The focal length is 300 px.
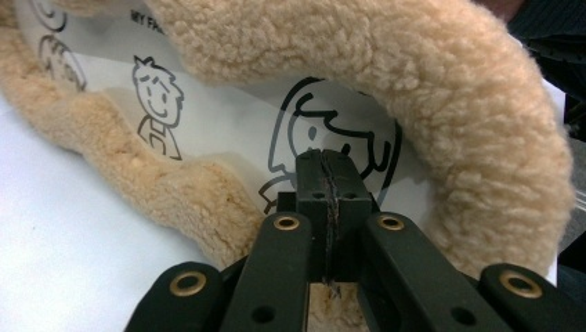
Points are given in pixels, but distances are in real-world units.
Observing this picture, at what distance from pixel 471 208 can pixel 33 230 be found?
0.646ft

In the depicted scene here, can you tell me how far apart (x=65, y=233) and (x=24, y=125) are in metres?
0.104

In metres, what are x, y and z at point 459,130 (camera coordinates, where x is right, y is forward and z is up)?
(0.044, 0.079, 0.009)

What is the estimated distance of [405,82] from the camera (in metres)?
0.081

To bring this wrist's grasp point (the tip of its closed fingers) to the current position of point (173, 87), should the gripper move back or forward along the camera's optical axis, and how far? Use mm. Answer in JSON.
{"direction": "forward", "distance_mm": 51}

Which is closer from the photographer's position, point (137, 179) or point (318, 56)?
point (318, 56)

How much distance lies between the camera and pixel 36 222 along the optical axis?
6.16 inches

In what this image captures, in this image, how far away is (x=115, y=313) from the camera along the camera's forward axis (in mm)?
131

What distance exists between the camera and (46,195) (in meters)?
0.168

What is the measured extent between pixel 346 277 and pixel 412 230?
25 mm

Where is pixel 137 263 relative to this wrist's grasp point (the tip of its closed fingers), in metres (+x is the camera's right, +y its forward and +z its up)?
(-0.086, 0.033, -0.040)

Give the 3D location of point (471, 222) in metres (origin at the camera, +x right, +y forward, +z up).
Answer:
(0.049, 0.081, -0.015)

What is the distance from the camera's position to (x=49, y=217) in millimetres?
159

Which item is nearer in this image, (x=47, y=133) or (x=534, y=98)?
(x=534, y=98)

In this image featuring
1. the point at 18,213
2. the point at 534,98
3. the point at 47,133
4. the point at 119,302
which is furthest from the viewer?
the point at 47,133

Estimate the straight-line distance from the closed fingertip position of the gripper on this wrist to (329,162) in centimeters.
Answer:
1.3

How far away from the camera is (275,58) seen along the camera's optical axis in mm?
93

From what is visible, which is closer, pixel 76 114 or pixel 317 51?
pixel 317 51

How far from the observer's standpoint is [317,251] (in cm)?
8.4

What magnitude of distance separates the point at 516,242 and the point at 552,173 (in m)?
0.019

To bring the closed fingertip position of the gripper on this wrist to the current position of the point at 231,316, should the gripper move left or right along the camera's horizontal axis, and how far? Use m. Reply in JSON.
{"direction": "left", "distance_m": 0.020}

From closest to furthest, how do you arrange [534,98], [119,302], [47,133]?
[534,98] → [119,302] → [47,133]

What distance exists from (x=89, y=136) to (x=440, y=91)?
0.183 m

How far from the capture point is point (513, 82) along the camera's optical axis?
7.4 centimetres

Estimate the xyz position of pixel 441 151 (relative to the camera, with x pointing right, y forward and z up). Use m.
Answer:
(0.041, 0.083, 0.004)

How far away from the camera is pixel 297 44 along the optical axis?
0.088 m

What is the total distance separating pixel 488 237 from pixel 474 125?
3.0 centimetres
